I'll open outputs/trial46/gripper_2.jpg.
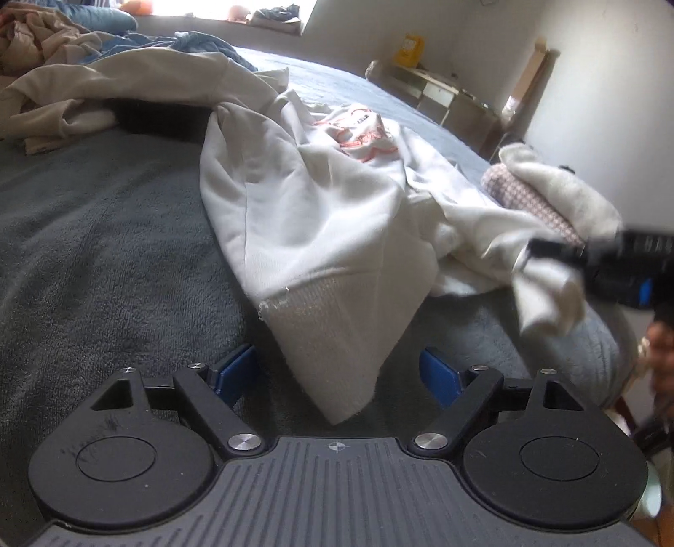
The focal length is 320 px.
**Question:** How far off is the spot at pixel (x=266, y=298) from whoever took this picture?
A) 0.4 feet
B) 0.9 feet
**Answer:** A

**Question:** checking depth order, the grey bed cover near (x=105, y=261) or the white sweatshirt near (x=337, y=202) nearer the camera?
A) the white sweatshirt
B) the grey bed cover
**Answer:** B

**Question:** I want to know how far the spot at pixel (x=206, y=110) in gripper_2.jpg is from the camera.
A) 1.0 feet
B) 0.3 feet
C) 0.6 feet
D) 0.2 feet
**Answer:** A

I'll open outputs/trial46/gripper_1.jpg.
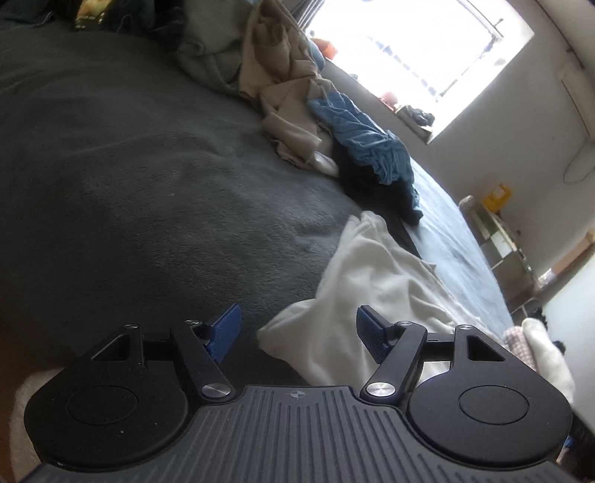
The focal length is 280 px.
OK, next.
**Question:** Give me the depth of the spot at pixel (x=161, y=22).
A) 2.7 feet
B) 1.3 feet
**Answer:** B

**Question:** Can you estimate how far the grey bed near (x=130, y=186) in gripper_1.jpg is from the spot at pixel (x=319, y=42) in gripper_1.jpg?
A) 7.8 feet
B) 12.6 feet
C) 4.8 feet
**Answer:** A

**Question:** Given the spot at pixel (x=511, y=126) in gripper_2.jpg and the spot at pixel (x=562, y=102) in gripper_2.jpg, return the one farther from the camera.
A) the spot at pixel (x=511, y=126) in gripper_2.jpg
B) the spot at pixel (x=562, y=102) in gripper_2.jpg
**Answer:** A

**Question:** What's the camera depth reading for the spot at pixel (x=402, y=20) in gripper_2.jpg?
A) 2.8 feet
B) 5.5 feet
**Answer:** B

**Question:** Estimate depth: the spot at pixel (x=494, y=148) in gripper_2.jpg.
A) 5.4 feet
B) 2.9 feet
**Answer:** A

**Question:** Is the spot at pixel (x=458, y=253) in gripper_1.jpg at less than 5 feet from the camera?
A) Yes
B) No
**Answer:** A

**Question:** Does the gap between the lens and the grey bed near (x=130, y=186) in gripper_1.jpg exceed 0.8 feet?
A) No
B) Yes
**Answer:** A

